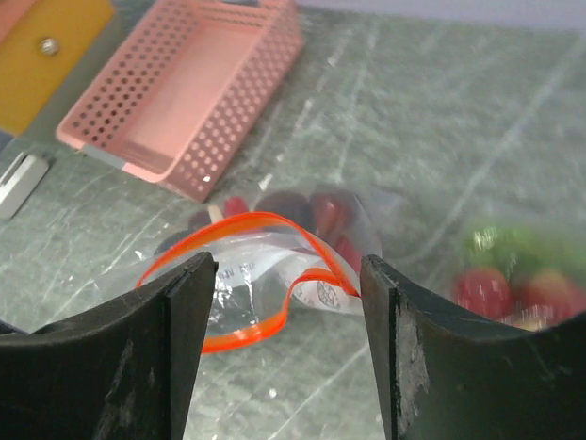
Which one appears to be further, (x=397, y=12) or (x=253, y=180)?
(x=397, y=12)

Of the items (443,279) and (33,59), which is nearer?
(443,279)

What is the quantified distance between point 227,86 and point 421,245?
0.267m

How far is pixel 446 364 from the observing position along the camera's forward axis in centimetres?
6.9

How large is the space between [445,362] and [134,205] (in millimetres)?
488

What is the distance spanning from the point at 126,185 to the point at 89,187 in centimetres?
6.8

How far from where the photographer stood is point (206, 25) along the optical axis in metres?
0.582

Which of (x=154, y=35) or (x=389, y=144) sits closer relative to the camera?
(x=389, y=144)

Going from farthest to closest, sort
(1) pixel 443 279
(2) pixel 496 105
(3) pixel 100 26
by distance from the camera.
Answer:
(3) pixel 100 26, (2) pixel 496 105, (1) pixel 443 279

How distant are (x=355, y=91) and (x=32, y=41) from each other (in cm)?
39.0

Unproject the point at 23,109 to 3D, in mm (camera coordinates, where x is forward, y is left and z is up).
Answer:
(459, 334, 136)

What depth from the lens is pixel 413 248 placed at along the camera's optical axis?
0.359m

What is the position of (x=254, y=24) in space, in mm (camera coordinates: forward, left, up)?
(526, 55, 281)

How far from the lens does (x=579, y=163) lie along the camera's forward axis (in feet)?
1.120

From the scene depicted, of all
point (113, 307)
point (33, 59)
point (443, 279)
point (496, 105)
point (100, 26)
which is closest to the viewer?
point (113, 307)

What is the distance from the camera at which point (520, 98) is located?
38.5 cm

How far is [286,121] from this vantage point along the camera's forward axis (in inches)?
18.53

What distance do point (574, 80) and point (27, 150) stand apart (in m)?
0.772

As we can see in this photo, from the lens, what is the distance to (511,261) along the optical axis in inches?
10.42

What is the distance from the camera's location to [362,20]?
1.644ft

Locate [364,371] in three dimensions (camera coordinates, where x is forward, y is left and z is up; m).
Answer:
(0.329, -0.063, -0.135)

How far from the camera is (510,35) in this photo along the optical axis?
42.1 centimetres

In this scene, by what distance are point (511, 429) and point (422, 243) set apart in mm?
321
